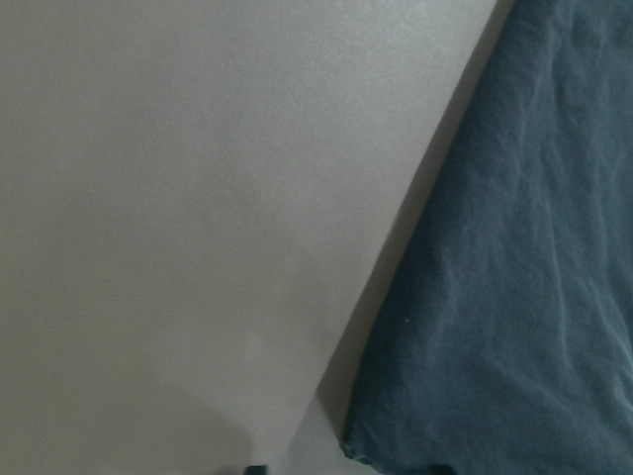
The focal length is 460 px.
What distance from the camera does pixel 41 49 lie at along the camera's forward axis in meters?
0.10

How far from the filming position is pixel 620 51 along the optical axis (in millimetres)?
197

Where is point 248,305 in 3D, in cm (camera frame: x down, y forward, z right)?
(2.0, 13.9, -2.1)

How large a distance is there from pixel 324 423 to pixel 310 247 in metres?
0.06

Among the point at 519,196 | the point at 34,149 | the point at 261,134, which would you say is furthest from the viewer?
the point at 519,196

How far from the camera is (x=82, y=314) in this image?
0.382 ft

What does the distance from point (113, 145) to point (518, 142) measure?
5.46 inches

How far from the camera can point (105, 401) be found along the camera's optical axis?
12.2 cm

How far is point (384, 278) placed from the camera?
163 millimetres

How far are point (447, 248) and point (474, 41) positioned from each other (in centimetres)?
7.7

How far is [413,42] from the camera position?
0.508 ft

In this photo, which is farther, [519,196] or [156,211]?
[519,196]

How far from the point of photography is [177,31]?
0.12 meters

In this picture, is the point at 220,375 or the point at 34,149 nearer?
the point at 34,149

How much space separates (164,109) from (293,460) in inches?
4.67

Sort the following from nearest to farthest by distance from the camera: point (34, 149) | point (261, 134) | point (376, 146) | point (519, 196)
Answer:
point (34, 149) < point (261, 134) < point (376, 146) < point (519, 196)

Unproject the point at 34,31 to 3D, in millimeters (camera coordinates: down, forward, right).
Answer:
(-47, 103, -64)

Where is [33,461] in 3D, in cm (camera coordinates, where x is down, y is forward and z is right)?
(5.6, 11.5, -7.2)

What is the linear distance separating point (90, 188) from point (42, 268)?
0.02 meters

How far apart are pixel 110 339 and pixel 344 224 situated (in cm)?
7.7

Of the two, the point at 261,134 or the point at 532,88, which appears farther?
the point at 532,88

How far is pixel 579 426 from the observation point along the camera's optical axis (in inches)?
7.00

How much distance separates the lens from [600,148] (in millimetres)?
197
